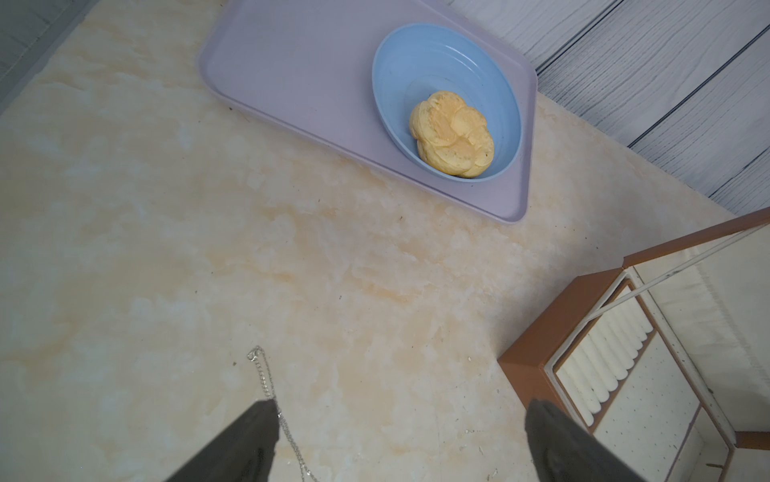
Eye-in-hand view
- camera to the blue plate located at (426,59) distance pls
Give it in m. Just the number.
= 0.334
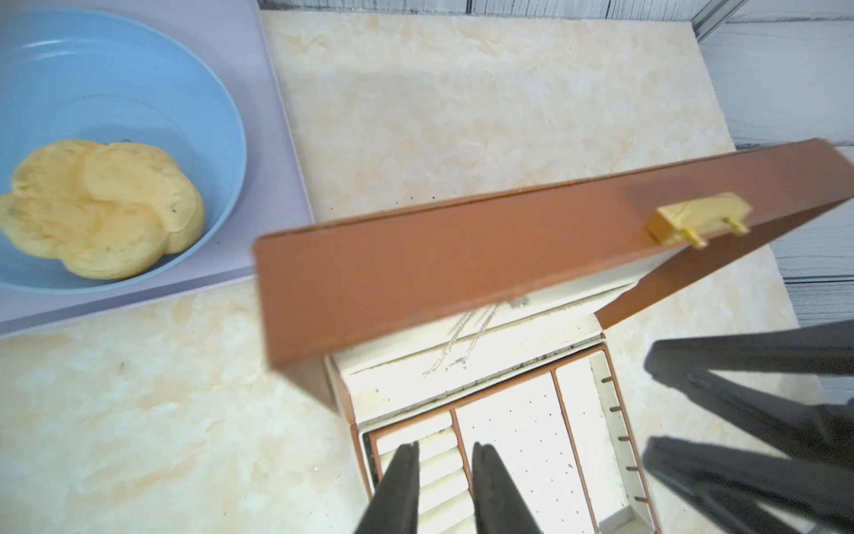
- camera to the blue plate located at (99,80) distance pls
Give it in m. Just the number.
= 0.223
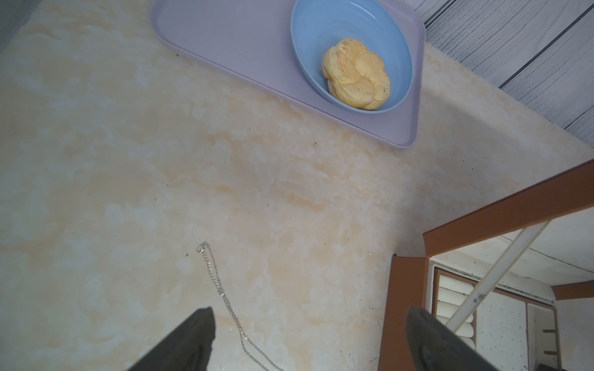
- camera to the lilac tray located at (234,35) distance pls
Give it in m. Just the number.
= 0.267
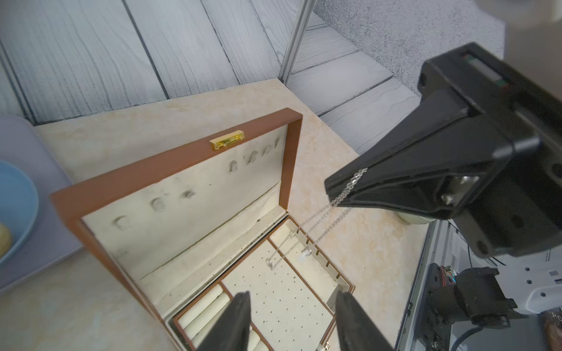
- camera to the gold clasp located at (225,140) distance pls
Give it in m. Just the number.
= 0.176
